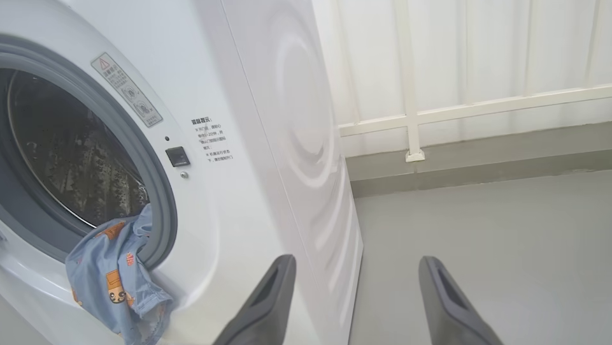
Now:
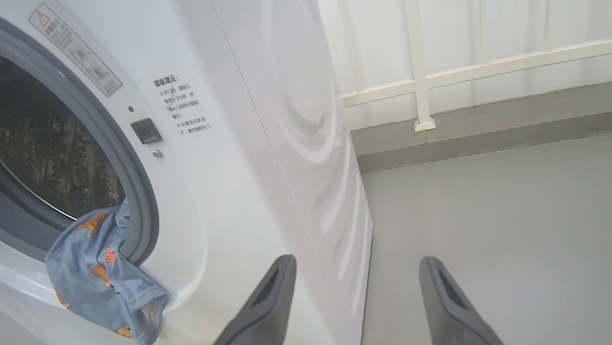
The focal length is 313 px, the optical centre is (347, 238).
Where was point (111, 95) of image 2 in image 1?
[151, 126]
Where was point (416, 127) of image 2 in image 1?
[407, 158]
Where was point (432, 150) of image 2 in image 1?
[421, 179]
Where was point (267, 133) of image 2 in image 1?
[276, 163]
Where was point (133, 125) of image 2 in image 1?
[167, 151]
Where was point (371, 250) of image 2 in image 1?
[361, 269]
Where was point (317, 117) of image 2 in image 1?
[317, 148]
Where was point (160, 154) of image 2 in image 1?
[186, 176]
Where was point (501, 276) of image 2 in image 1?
[477, 296]
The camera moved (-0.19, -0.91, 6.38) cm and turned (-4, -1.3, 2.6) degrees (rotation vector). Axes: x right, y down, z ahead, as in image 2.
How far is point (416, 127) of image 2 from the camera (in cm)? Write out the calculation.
In image 1: (407, 158)
Lens distortion: small
Corrected for the turn = (407, 158) rotated by (4, 1.3, -2.6) degrees = (411, 131)
Disparity in x = 411 - 416 = -5 px, too small to triangulate
Depth by eye ≈ 119.2 cm
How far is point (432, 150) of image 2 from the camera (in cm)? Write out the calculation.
In image 1: (421, 179)
Lens distortion: small
Corrected for the turn = (421, 179) rotated by (4, 1.3, -2.6) degrees = (426, 152)
Disparity in x = 426 - 432 = -6 px, too small to triangulate
Depth by eye ≈ 110.2 cm
